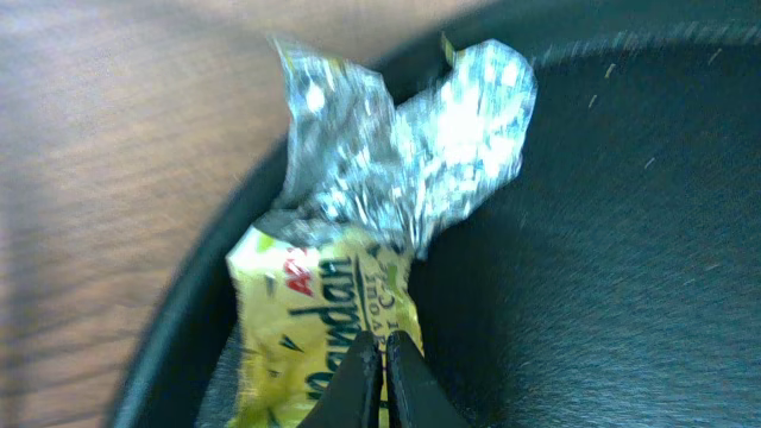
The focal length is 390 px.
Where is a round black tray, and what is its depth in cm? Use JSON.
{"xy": [585, 290], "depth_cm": 11.4}
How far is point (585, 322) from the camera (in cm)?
11.1
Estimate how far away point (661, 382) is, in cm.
10.5
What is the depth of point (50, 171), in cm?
15.0
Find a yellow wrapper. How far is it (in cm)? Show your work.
Position in the image: (324, 293)
Edges: (241, 327), (417, 325)
Size in the image = sqrt((417 - 241)^2 + (327 - 325)^2) = 176 px
Physical size: about 4.7 cm
Depth = focal length * physical size / size in the image = 390 * 4.7 / 176 = 10.4 cm
